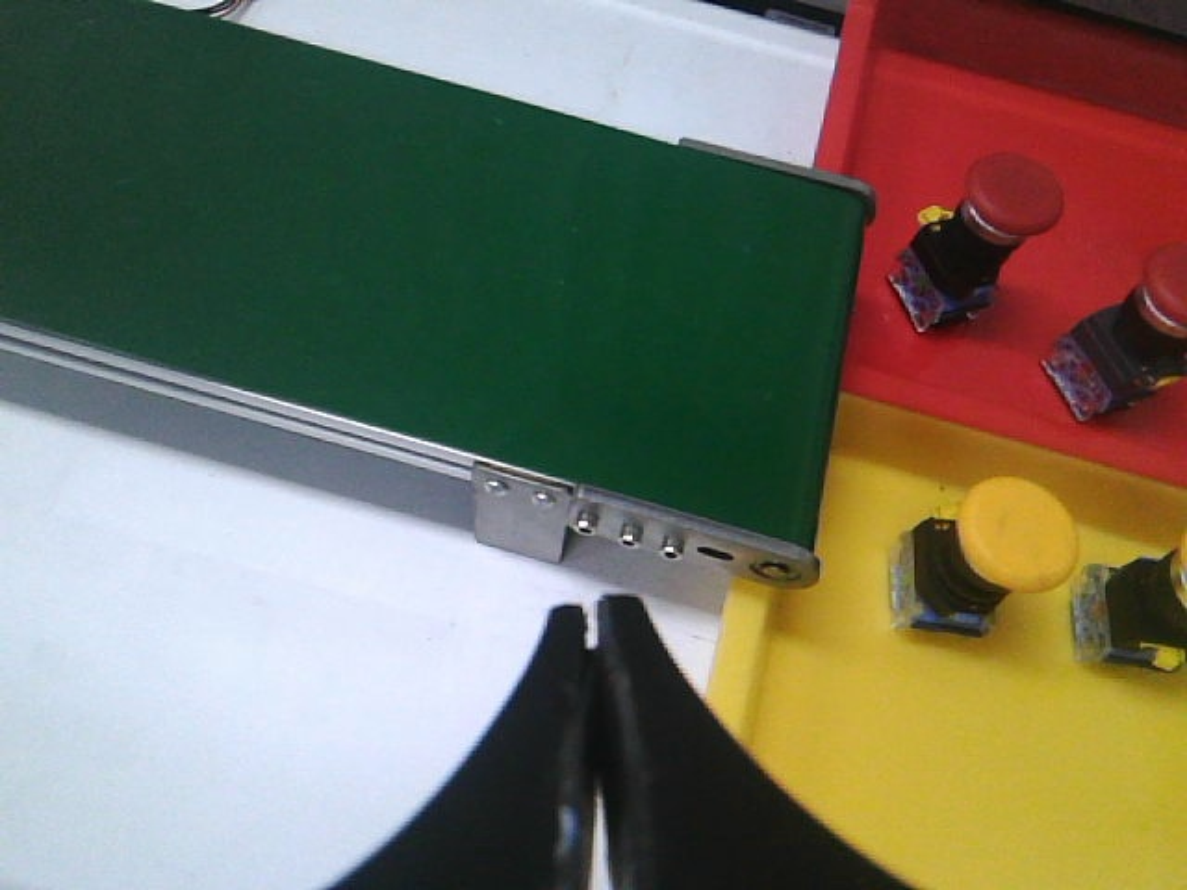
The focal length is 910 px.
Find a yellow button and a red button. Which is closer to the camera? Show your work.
Yellow button: pixel (1015, 533), depth ≈ 28.5 cm
Red button: pixel (1011, 190), depth ≈ 34.5 cm
Compare the depths: 28.5 < 34.5
Closer to the camera: yellow button
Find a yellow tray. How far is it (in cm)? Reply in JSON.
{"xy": [995, 761], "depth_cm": 32.4}
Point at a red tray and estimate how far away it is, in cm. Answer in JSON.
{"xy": [941, 84], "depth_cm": 47.8}
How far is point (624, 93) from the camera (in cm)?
46.0
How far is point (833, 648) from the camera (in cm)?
33.8
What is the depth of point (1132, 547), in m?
0.37
